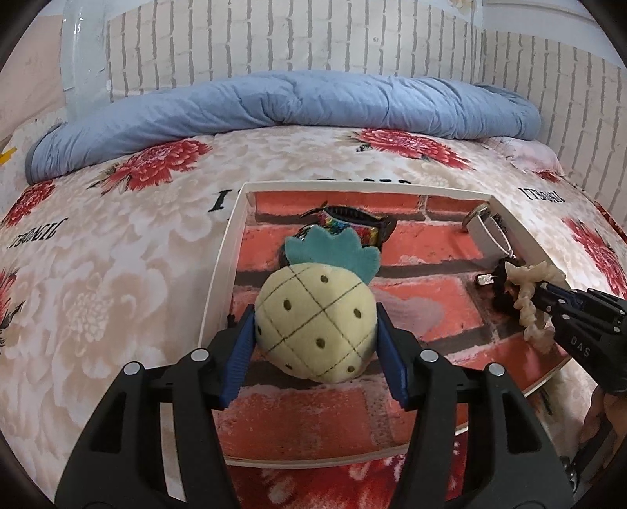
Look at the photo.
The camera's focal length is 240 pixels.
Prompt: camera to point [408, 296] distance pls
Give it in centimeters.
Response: It's about 17.8 centimeters away.

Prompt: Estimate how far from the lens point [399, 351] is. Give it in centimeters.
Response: Maybe 7.8 centimeters.

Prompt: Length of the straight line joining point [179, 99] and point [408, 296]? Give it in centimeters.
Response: Estimated: 66.2 centimeters.

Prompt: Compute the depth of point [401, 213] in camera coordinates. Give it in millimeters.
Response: Somewhere near 267 millimeters.

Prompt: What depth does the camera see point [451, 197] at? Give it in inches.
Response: Close to 10.5 inches.

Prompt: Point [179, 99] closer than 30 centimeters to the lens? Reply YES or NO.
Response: NO.

